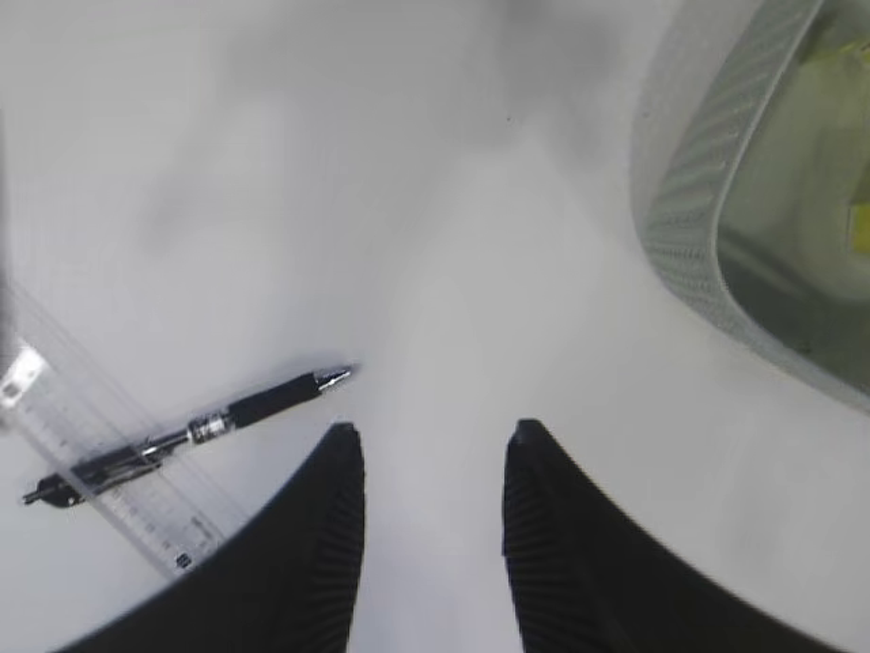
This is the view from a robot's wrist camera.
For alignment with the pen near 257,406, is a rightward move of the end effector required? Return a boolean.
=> False
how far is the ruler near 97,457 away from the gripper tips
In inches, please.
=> 8.7 in.
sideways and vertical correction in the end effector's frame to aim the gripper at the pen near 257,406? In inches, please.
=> The gripper should go 2.8 in left and 3.3 in down.
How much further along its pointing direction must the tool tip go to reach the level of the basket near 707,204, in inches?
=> The basket near 707,204: 4.2 in.
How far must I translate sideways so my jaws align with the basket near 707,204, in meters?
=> I'd say 0.091 m right.
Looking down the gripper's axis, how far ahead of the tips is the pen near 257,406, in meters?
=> The pen near 257,406 is 0.142 m ahead.
